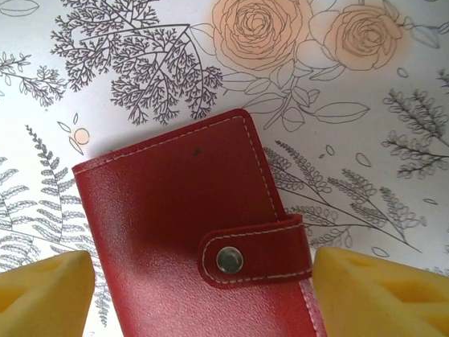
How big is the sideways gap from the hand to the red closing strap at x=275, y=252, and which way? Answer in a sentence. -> The side-to-side move that centers the gripper on the red closing strap at x=275, y=252 is 0.024m right.
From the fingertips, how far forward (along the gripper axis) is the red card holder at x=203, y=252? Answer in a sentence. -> The along-axis distance from the fingertips to the red card holder at x=203, y=252 works out to 0.014m.
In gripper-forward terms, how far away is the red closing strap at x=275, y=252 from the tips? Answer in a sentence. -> In the gripper's forward direction, the gap from the tips to the red closing strap at x=275, y=252 measures 0.010m.
